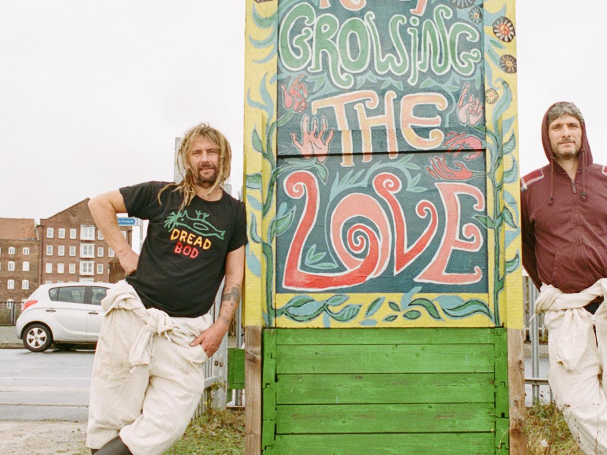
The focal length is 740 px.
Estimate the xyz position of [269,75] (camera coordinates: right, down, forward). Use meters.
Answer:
(-0.16, -0.75, 3.69)

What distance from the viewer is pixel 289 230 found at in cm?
363

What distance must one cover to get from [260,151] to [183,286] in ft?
2.43

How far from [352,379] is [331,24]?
69.6 inches

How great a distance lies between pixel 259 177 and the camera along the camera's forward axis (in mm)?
3615

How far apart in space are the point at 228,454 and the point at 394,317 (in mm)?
2240

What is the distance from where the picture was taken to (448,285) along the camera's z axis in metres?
3.52

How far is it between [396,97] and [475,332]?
122 centimetres

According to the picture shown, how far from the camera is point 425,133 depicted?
11.8 feet

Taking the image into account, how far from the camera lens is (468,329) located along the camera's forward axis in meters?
3.47

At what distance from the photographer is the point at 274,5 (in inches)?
147

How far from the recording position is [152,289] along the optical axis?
344 cm

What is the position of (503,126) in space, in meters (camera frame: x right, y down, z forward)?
(0.98, -0.50, 3.55)

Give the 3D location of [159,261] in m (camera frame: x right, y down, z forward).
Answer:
(-0.65, 0.16, 3.49)

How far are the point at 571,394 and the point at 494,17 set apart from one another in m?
1.89

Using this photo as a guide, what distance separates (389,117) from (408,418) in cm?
146

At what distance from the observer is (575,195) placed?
343 cm

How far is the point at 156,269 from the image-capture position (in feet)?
11.4
